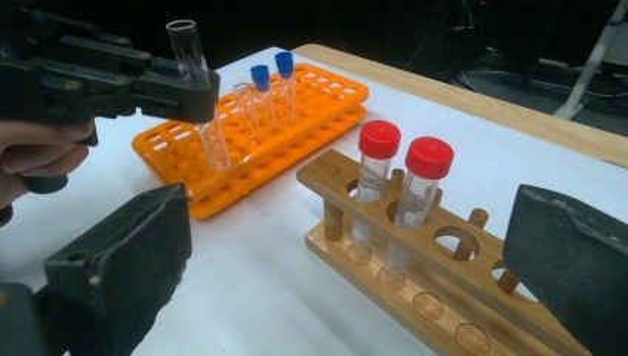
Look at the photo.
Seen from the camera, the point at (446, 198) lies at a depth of 0.303 meters.
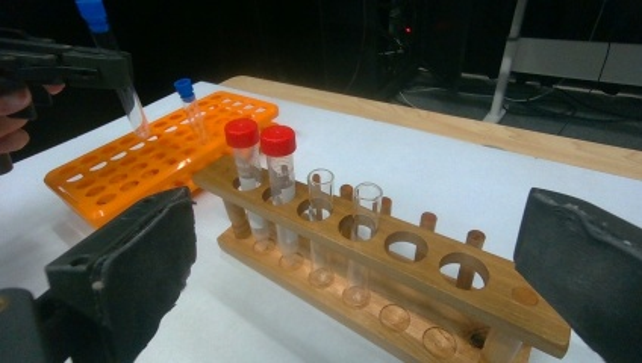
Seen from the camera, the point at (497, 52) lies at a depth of 1.927 meters.
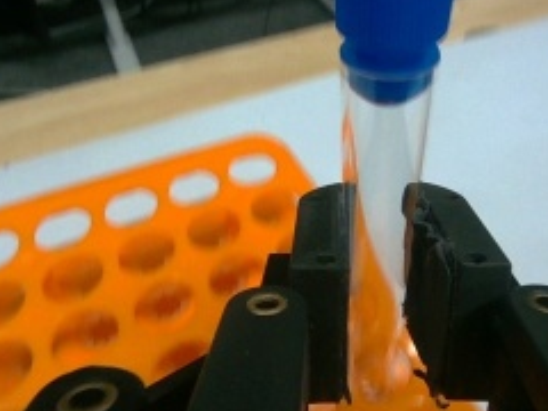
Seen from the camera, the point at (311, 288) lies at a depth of 0.077 meters.
